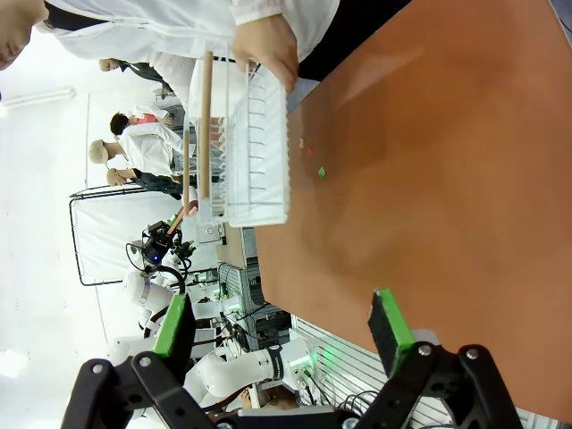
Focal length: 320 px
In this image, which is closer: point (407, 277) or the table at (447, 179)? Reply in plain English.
The table at (447, 179) is closer.
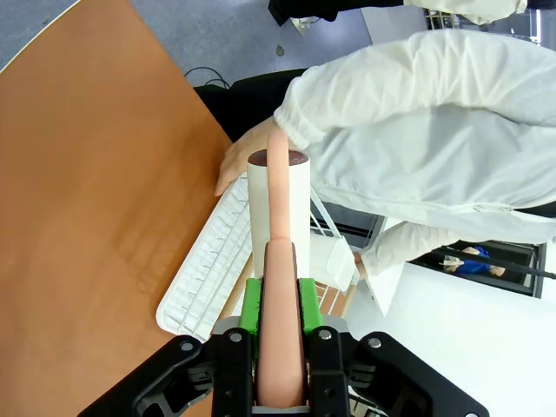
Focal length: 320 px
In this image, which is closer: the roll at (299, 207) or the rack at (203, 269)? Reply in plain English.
The roll is closer.
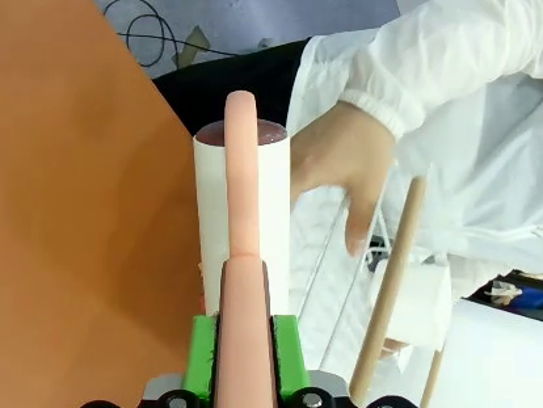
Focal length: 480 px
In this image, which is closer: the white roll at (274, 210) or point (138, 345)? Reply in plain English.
The white roll at (274, 210) is closer.
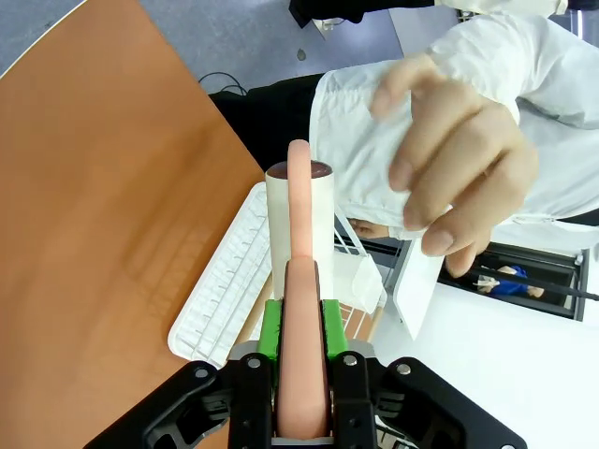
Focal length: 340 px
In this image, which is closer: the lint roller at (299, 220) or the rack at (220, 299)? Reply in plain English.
The lint roller is closer.
